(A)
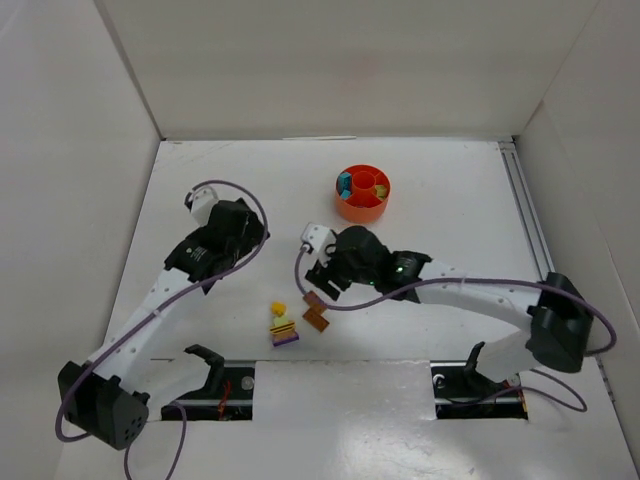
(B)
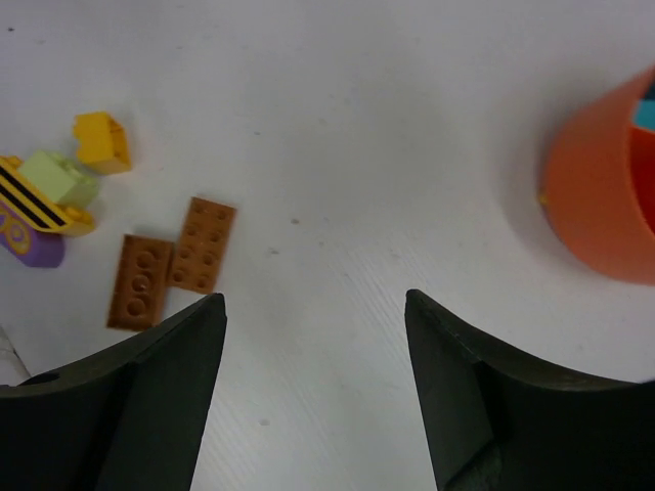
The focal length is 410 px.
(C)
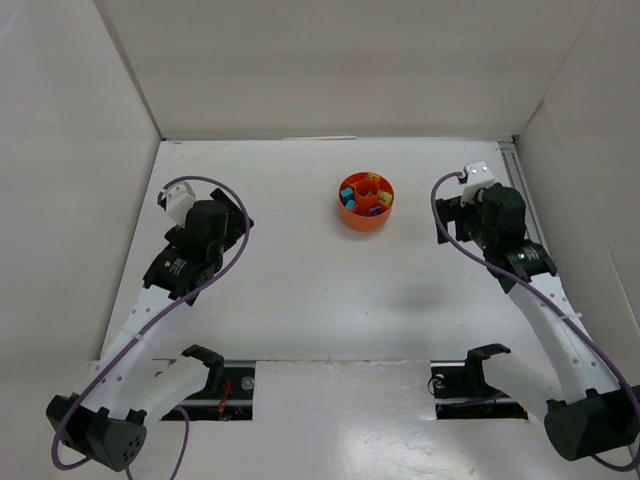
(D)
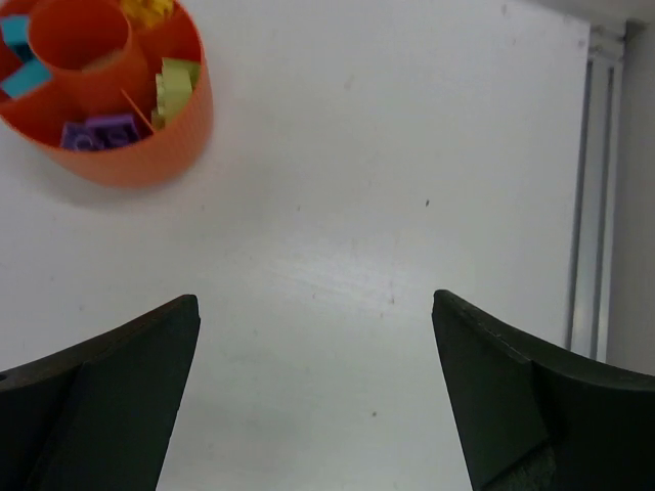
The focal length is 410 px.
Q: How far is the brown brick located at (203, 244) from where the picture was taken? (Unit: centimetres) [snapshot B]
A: 27.7 centimeters
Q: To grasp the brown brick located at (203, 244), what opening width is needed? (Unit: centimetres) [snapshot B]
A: 3.2 centimeters
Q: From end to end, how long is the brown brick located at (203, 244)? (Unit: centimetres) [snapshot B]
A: 6.3 centimeters
